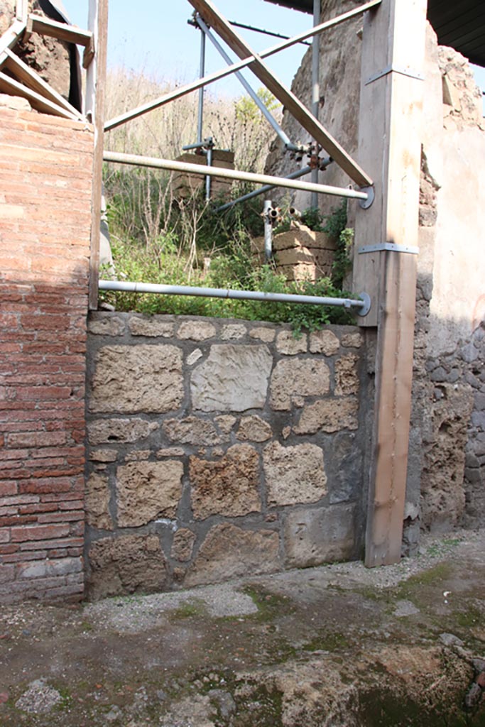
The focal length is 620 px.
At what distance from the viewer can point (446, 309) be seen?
15.3 feet

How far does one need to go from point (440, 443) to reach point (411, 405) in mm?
697

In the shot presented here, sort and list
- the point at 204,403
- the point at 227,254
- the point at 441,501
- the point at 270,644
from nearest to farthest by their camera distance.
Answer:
the point at 270,644, the point at 204,403, the point at 441,501, the point at 227,254

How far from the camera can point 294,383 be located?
12.5 ft

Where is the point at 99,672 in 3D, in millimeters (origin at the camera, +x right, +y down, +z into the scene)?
(-606, 1307, 2600)

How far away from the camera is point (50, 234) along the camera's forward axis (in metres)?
2.97

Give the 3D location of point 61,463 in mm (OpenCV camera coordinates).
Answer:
(-891, 491, 3025)

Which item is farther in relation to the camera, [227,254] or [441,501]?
[227,254]

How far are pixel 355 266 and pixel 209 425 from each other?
4.92 feet

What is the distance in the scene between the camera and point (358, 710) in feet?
8.52

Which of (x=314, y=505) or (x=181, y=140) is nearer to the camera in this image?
(x=314, y=505)

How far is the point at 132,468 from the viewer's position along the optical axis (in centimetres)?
334

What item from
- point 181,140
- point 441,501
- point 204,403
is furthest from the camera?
point 181,140

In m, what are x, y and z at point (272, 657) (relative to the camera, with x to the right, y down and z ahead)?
(0.14, 1.35, 2.82)

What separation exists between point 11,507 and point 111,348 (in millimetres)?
927

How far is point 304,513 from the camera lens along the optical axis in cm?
388

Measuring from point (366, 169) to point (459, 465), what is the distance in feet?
7.69

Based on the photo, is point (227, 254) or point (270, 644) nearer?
point (270, 644)

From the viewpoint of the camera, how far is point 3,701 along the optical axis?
7.74 ft

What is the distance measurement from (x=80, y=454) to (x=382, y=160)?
8.45 ft

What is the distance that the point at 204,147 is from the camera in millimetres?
5965

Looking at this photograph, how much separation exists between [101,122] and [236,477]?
2088 millimetres

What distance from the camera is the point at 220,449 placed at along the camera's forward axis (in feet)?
11.7
